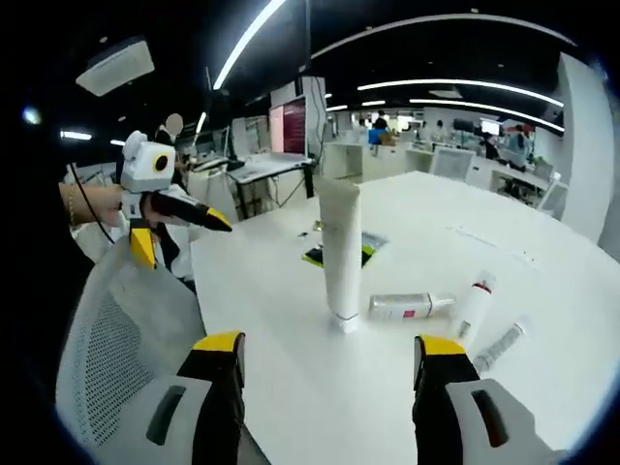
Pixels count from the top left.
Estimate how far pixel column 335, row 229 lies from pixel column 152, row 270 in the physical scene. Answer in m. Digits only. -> 0.310
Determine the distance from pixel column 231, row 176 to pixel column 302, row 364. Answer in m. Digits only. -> 0.717
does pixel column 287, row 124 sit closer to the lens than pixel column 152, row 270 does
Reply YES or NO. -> NO
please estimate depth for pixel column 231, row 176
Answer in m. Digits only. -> 0.706
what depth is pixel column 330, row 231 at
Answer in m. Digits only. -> 0.192
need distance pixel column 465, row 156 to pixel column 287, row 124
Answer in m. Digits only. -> 1.654
